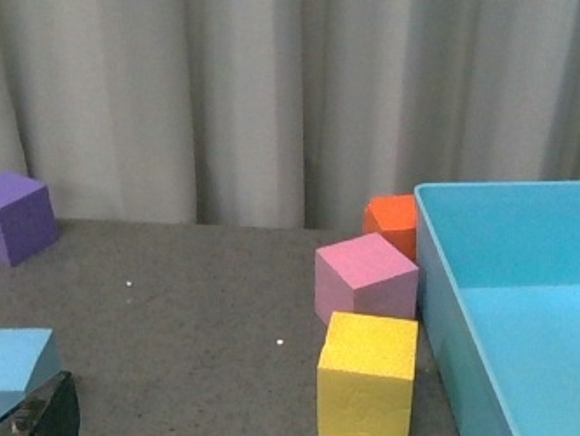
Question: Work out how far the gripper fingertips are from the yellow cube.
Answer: Around 34.2 cm, I'd say.

